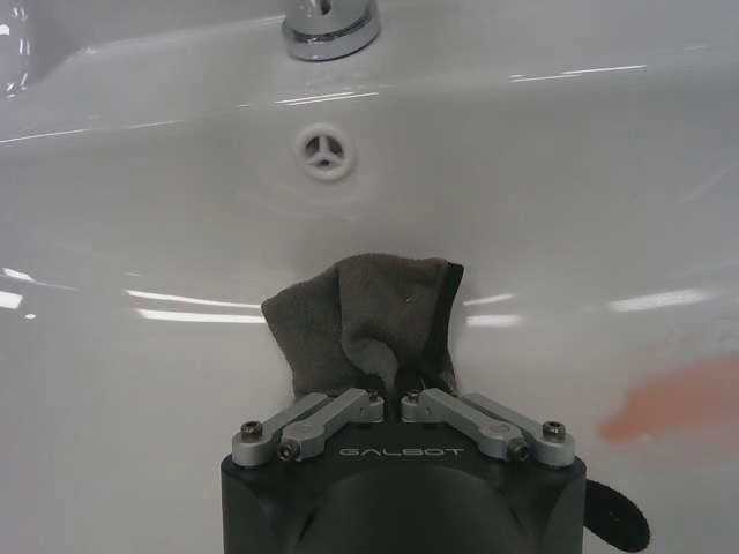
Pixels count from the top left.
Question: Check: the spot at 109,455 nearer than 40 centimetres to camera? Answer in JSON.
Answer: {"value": true}

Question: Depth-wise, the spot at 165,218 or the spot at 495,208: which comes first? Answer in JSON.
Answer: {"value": "spot at 495,208"}

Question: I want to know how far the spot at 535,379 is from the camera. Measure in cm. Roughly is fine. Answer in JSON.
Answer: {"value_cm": 23}

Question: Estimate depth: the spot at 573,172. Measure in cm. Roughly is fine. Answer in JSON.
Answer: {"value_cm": 20}

